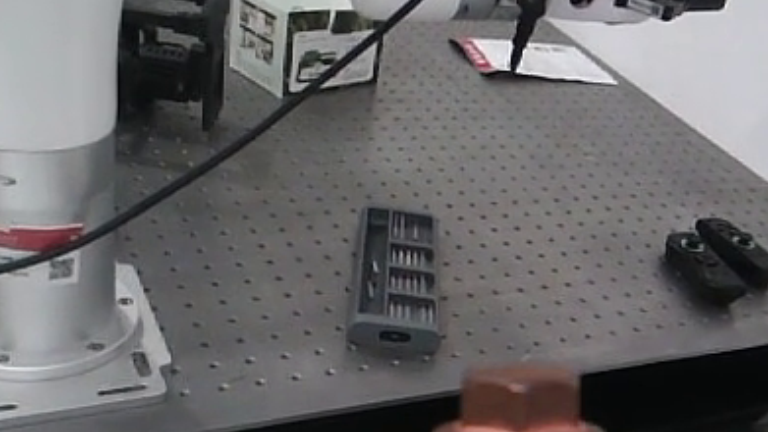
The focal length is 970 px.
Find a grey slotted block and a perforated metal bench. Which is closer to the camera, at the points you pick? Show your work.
Grey slotted block: at (399, 275), depth ≈ 75.0 cm
Perforated metal bench: at (566, 197), depth ≈ 97.0 cm
Comparison: 75.0 < 97.0
Closer to the camera: grey slotted block
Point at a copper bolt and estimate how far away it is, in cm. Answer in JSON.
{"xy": [517, 423], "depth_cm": 10.7}
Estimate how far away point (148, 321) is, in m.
0.656
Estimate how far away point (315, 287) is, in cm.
74.6
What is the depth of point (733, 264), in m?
0.895
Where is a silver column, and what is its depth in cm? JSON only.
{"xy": [26, 179], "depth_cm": 53.5}
